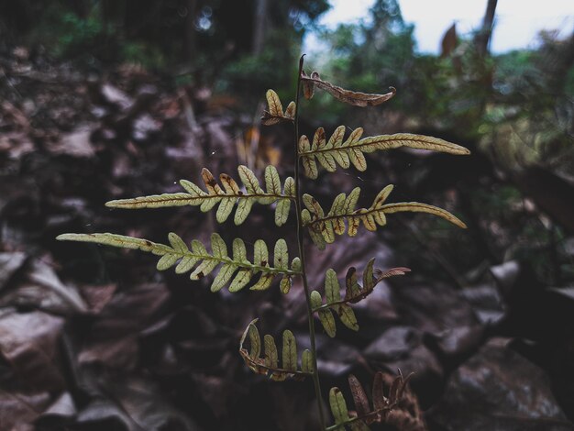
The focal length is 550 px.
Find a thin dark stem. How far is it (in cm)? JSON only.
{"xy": [303, 258], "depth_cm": 19.4}
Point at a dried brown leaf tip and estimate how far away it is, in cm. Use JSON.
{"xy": [343, 92], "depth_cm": 17.4}
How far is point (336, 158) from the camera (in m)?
0.184
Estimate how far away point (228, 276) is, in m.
0.186
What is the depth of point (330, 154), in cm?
18.7
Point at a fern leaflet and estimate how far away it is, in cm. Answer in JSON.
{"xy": [209, 259], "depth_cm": 18.9}
